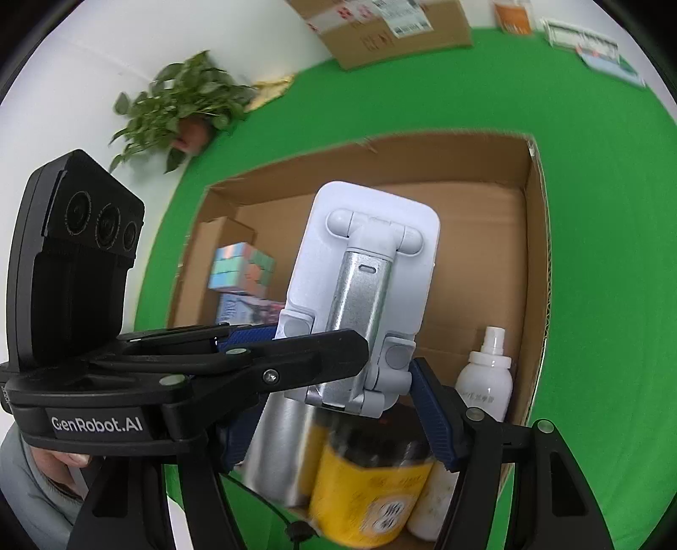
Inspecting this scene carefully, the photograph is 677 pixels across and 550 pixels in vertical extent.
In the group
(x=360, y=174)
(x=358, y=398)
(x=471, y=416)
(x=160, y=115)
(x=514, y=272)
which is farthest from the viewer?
(x=160, y=115)

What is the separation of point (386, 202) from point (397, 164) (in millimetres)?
156

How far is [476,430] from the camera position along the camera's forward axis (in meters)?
0.065

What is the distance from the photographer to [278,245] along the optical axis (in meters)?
0.329

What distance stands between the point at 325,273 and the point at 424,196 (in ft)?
0.602

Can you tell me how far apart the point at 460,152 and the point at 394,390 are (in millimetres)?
213

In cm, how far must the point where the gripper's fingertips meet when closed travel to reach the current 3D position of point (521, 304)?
16.1

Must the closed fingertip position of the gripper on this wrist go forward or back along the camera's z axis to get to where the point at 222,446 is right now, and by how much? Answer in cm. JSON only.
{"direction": "back", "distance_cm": 6.8}

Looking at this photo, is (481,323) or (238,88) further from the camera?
(238,88)

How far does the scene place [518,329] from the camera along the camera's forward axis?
6.78 inches

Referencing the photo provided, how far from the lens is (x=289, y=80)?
0.541 m

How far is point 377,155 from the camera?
23.7 cm

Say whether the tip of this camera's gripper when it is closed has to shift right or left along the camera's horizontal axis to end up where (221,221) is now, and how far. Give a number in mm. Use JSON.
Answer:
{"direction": "left", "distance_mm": 157}

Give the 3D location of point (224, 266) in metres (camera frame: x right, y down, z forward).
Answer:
(-0.135, -0.026, 0.294)

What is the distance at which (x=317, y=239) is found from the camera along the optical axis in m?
0.118

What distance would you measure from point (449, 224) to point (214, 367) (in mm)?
228

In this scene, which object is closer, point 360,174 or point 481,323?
point 481,323

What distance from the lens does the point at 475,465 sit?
51mm

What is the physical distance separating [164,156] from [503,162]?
110.8cm

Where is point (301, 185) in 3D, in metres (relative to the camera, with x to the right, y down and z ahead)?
(-0.044, -0.132, 0.317)

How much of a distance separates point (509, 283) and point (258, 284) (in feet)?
0.879

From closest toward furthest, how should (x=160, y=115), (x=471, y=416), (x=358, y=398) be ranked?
(x=471, y=416) → (x=358, y=398) → (x=160, y=115)

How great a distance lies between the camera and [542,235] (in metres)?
0.144

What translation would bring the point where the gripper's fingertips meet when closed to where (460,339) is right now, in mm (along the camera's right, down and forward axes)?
(102, 6, 66)

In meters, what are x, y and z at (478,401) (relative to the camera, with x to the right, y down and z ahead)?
(0.096, 0.076, 0.143)

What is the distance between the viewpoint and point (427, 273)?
114mm

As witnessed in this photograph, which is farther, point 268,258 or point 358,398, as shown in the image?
point 268,258
